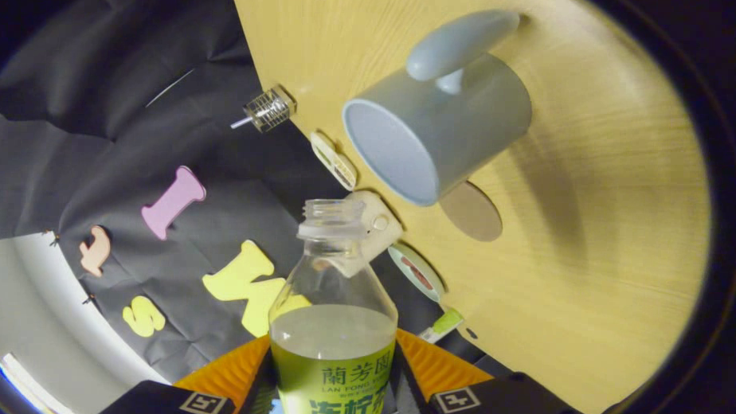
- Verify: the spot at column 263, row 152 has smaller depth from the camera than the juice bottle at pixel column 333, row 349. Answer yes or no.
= No
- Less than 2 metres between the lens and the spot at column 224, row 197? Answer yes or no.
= Yes
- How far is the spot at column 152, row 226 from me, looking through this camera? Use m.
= 0.692
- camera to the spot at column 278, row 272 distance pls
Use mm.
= 784
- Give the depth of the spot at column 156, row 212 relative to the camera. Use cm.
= 69.2
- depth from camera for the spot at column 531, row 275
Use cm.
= 24.0
